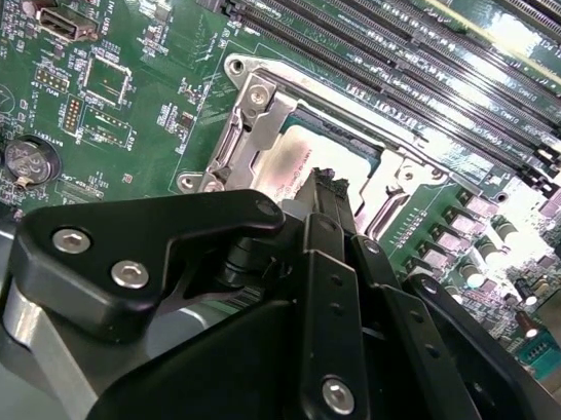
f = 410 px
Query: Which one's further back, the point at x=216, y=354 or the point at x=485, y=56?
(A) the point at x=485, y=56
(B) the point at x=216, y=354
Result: A
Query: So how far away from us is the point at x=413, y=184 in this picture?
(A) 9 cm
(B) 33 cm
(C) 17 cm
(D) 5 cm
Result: C
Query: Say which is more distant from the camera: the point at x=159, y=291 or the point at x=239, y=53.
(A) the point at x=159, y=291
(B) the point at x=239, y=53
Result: B
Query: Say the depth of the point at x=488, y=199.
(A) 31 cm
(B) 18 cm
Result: B
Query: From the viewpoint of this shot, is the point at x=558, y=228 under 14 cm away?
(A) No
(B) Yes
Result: A
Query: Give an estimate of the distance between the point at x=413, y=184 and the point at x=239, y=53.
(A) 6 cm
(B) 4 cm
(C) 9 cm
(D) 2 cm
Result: C
